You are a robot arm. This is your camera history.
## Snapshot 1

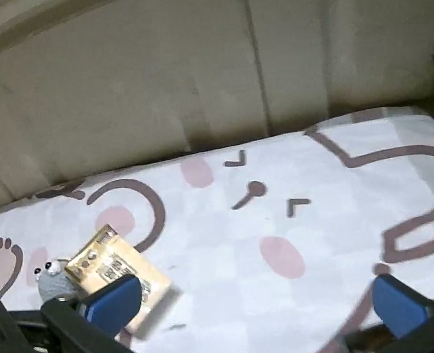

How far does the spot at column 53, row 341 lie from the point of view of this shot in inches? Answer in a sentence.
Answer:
I'd estimate 3.3 in.
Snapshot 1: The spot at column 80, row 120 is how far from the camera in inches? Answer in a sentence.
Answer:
The spot at column 80, row 120 sits about 14.2 in away.
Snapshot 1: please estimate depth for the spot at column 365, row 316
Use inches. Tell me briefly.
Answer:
Maybe 9.0 in.
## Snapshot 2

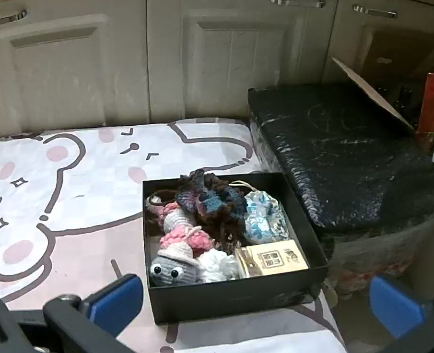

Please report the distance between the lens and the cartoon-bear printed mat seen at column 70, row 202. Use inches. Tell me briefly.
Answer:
Close to 20.6 in.
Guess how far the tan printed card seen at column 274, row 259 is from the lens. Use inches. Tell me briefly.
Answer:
Approximately 15.3 in.
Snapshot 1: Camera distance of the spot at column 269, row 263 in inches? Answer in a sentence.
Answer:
It's about 11.2 in away.
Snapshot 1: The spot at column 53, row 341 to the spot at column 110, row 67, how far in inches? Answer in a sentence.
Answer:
It's about 11.3 in.
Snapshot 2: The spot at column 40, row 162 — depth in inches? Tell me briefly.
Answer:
Around 23.5 in.
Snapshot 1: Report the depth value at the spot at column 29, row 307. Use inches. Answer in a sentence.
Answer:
The camera is 12.1 in from the spot at column 29, row 307.
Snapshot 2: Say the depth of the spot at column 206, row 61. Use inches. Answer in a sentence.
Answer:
It's about 25.1 in away.
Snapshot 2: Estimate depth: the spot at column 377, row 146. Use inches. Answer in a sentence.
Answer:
The depth is 20.5 in.
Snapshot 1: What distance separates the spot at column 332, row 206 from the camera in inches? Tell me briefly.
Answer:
Estimated at 12.1 in.
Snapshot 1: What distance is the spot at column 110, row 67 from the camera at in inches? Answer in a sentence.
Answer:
I'd say 12.7 in.
